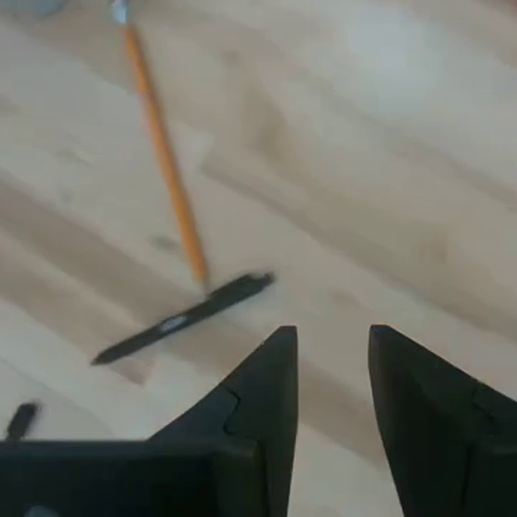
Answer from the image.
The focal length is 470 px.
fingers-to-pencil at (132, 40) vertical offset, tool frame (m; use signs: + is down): -0.08
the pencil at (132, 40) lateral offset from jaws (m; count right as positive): -0.10
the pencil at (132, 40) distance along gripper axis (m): 0.21
